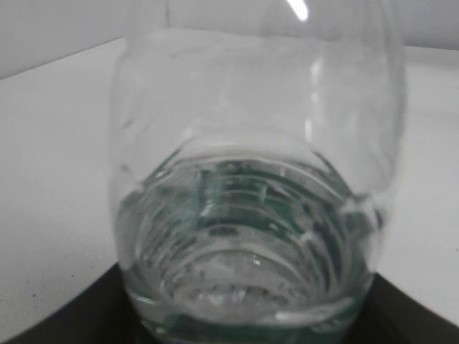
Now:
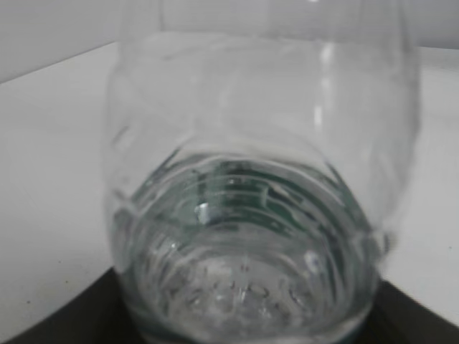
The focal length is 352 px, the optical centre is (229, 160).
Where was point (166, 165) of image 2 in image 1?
[169, 162]
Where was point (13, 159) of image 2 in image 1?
[19, 153]
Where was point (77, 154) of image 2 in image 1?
[83, 149]
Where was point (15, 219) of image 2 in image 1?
[21, 213]
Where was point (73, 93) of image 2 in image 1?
[79, 88]
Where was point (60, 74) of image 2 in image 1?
[66, 70]
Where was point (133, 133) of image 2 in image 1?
[139, 129]
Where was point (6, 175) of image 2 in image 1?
[13, 169]
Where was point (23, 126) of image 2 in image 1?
[29, 120]
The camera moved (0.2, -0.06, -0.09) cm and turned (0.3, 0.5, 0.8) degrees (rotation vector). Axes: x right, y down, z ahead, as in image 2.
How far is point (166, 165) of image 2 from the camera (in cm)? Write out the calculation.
Same point in image 1: (169, 162)
Lens distortion: small
Without the rotation = (169, 162) rotated by (-0.3, -0.5, -0.8) degrees = (166, 165)
Parallax in x = 166 - 166 = 0 px, too small to triangulate
Estimated depth ~ 27.2 cm
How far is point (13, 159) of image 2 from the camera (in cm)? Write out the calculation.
Same point in image 1: (19, 153)
Lens distortion: small
Without the rotation = (19, 153) rotated by (-0.3, -0.5, -0.8) degrees = (15, 158)
Parallax in x = 15 - 13 = 2 px, too small to triangulate
Estimated depth ~ 26.4 cm
